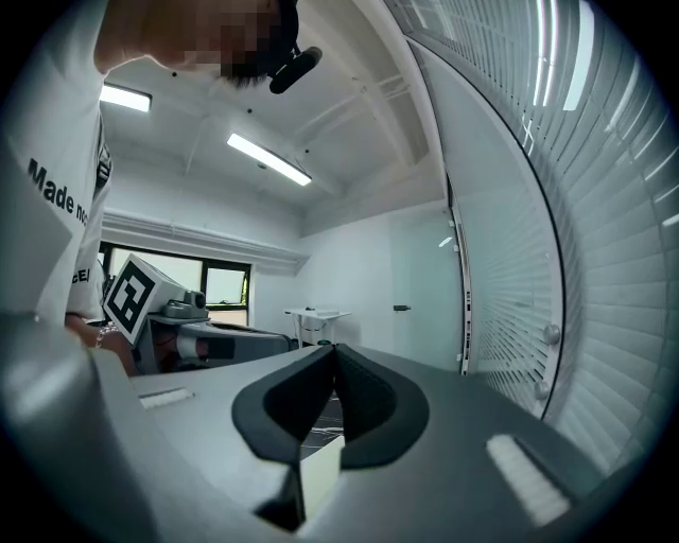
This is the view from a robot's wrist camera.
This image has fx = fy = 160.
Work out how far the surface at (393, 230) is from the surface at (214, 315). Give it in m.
About 3.44 metres, straight-line.
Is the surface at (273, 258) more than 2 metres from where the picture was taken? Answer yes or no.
yes
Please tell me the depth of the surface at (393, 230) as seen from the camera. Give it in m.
2.27 metres.
